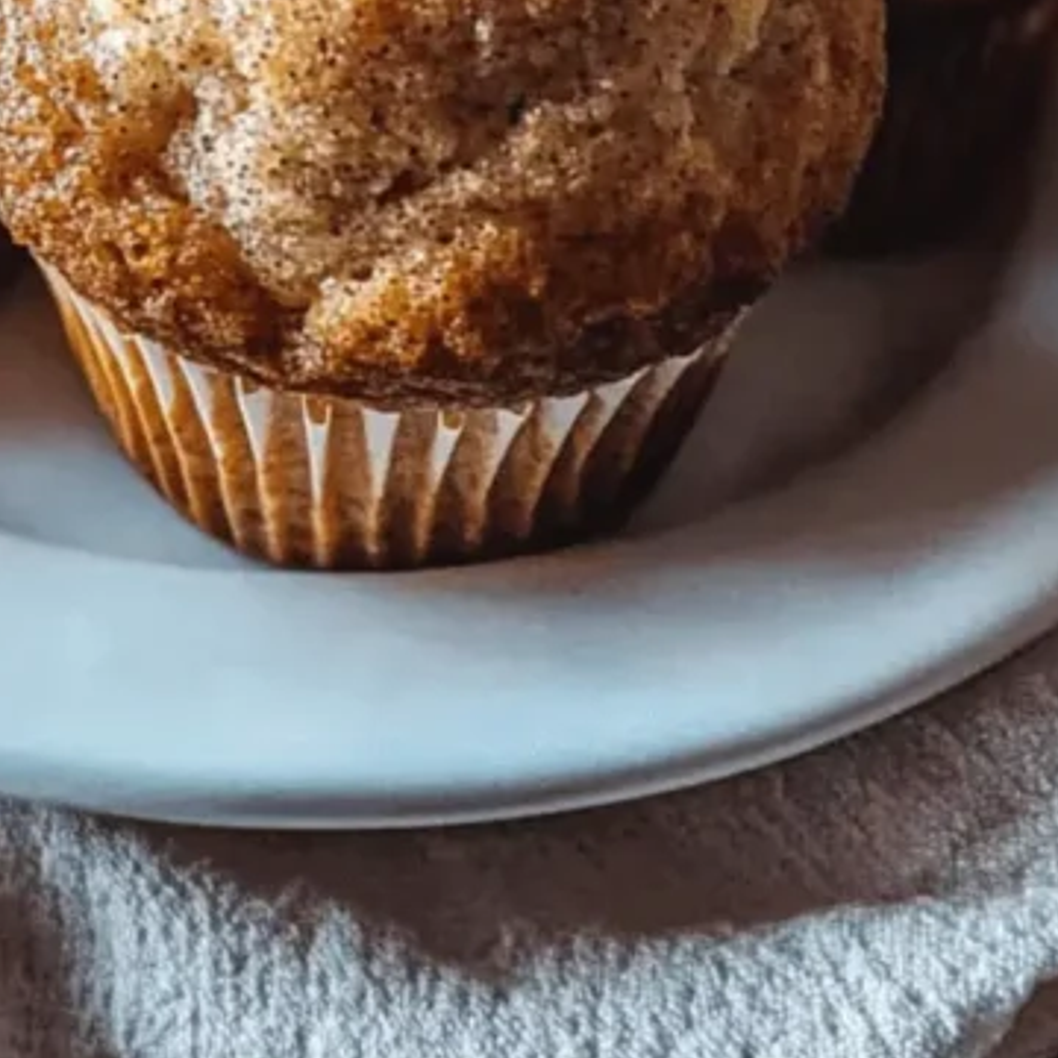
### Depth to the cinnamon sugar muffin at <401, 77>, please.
13.6 inches.

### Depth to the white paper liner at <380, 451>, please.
14.1 inches.

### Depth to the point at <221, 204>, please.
13.6 inches.

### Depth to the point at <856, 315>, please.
15.8 inches.

